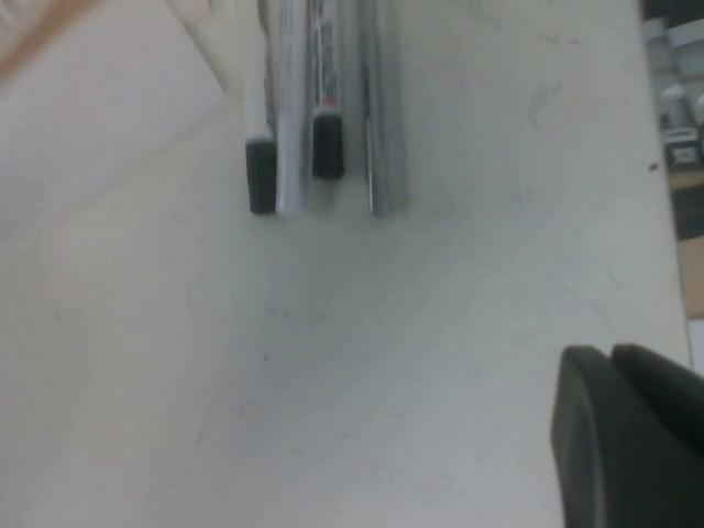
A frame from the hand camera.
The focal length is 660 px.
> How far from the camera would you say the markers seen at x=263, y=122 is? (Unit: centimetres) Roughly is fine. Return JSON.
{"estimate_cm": 35}
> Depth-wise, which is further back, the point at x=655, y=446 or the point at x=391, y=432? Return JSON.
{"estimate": "point at x=391, y=432"}
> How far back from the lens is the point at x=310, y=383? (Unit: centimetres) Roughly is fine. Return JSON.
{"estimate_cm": 34}
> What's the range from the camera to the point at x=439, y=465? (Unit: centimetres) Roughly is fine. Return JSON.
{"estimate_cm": 31}
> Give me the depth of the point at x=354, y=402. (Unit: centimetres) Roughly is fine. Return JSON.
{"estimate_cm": 33}
